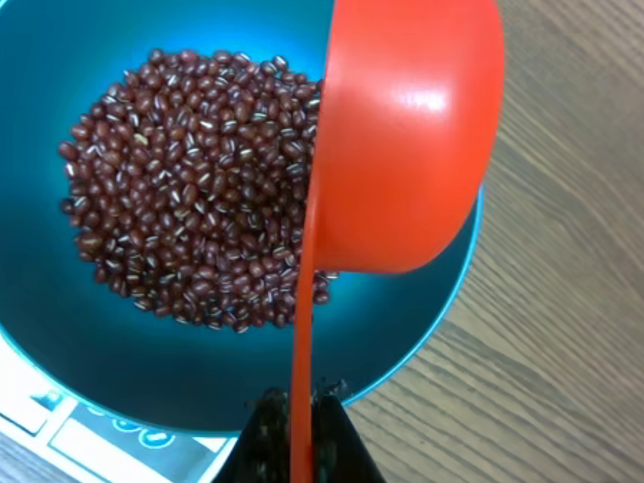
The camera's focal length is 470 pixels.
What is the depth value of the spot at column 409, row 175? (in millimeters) roughly 92 mm
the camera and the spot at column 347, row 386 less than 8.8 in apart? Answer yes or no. yes
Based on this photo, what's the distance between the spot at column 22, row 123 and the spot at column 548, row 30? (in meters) roughly 0.29 m
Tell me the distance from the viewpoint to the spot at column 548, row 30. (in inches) roughly 11 in
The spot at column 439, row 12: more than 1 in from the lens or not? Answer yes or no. yes
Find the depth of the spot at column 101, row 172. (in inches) roughly 7 in
